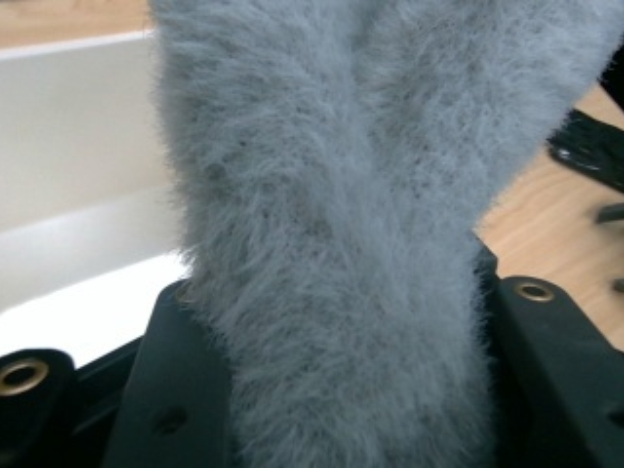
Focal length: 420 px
depth order the spot at [151, 176] vs the spot at [342, 381] - farther	The spot at [151, 176].
the spot at [127, 412] camera depth	53 mm.
the spot at [311, 303] distance to camera	61 mm.
the spot at [601, 197] z distance from camera	489 mm.
distance camera to the spot at [123, 295]	287 mm.
the spot at [160, 326] depth from viewpoint	69 mm.
est. distance the spot at [311, 303] to the spot at [151, 176]	281 mm.
